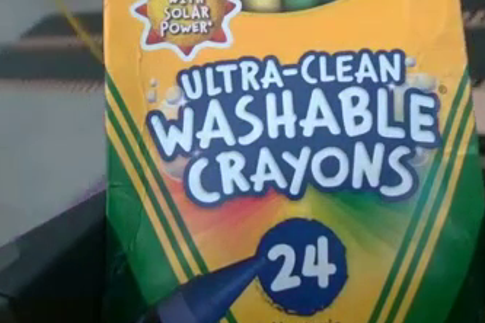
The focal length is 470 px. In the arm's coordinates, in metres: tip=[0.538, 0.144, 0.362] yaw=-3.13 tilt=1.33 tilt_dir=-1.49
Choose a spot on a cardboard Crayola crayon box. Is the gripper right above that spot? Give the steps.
Cardboard Crayola crayon box: at (294, 211)
Spot straight below the gripper: (289, 202)
Offset right in the picture: about 0.004 m
Offset up in the picture: about -0.020 m
Picture right, in the arm's axes = (cos(yaw), sin(yaw)) = (cos(-3.13), sin(-3.13)) = (-1.000, -0.012)
Picture up, in the arm's axes = (-sin(yaw), cos(yaw)) = (0.012, -1.000)
Move = offset right * picture right + offset up * picture up = 0.004 * (-1.000, -0.012) + (-0.020) * (0.012, -1.000) = (-0.004, 0.020) m
New position = tip + move = (0.538, 0.144) + (-0.004, 0.020) = (0.534, 0.164) m
Length of the move = sqrt((-0.004)^2 + 0.020^2) = 0.02040 m
Lined up (within 0.02 m)? 0.02040 >= 0.02, so no
